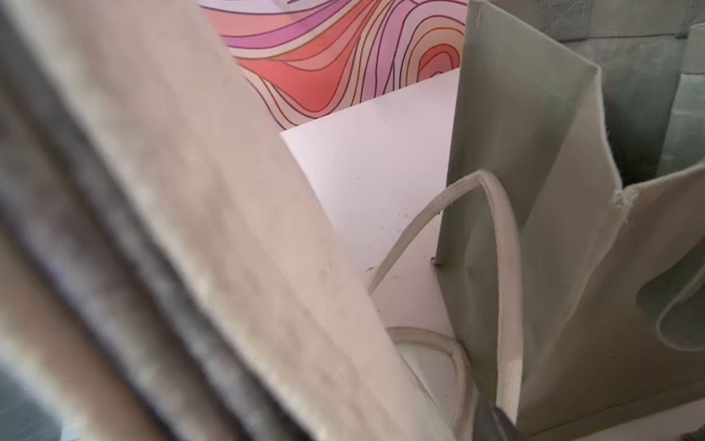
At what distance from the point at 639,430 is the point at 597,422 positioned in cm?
3.8

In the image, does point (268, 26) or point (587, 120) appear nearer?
point (587, 120)

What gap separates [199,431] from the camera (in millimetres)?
65

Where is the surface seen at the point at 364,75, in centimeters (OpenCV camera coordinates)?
(2.4, -26.4, 76.6)

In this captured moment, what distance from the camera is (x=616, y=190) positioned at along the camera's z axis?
0.168 metres

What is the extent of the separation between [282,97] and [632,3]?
0.576 meters

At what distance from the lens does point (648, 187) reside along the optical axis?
0.517 ft

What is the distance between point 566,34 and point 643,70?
7.6cm

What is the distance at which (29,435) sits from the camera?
456mm

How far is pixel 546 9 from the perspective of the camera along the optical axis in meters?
0.273

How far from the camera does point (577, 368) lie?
0.289 metres

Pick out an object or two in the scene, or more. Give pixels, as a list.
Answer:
- grey-green bag (560, 217)

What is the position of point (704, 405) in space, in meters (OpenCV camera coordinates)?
(0.329, 0.160, 0.363)

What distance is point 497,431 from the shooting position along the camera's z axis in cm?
8.6

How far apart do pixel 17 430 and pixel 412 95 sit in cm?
69.6

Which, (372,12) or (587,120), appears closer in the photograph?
(587,120)

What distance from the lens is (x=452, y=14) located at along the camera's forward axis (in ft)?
2.445

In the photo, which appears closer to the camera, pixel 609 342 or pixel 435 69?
pixel 609 342
